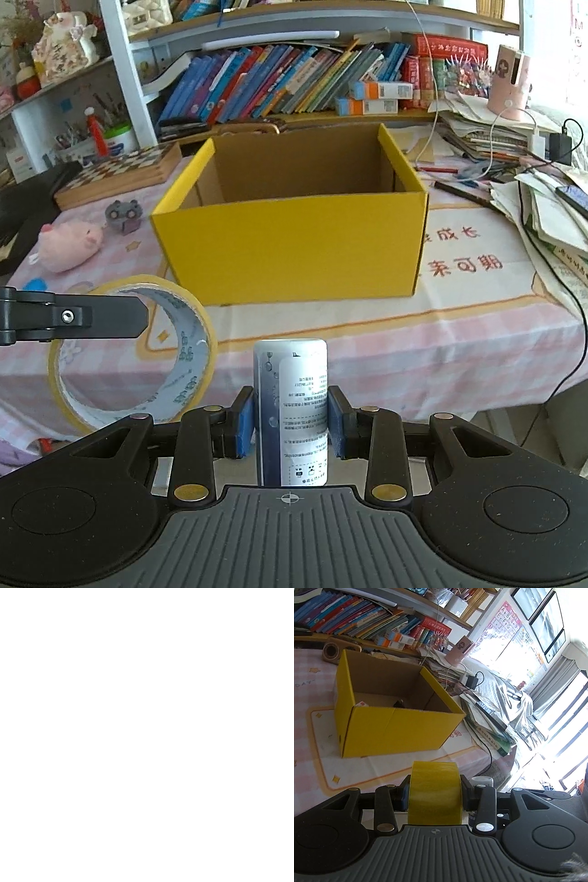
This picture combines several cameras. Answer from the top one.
What depth does the camera see the grey toy @ (124, 217) at? Give it in centimetres. Tell me briefly.
=> 47.0 cm.
Depth of the pink plush pig @ (69, 244) from the viewer? Give it in centimetres. Tell me briefly.
=> Roughly 41.3 cm from the viewpoint.
delta depth the chessboard @ (119, 177) vs pixel (359, 509)? Give it in centimetres. Tell me briefly.
=> Approximately 54.9 cm.
Pixel (126, 434) or pixel (255, 273), which one's closer? Tell me briefly.
=> Pixel (126, 434).
